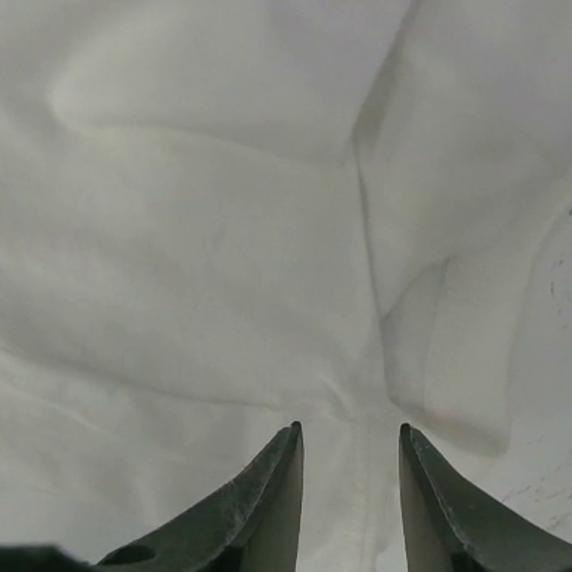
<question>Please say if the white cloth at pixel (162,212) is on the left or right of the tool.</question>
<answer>Left</answer>
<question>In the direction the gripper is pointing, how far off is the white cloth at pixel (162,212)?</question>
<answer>Roughly 7 cm</answer>
